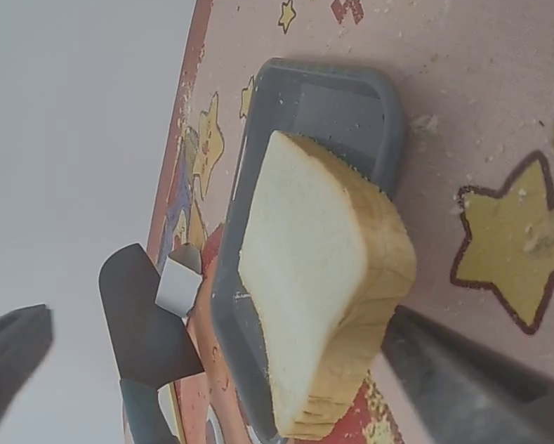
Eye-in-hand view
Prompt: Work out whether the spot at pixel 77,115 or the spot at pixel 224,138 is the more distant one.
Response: the spot at pixel 77,115

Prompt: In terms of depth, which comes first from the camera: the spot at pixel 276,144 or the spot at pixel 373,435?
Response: the spot at pixel 373,435

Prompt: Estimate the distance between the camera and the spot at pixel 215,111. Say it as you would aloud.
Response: two hundred ninety millimetres

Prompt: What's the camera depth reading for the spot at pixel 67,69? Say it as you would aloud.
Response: three hundred eighty-two millimetres

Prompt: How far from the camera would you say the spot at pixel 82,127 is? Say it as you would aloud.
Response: four hundred thirty-seven millimetres

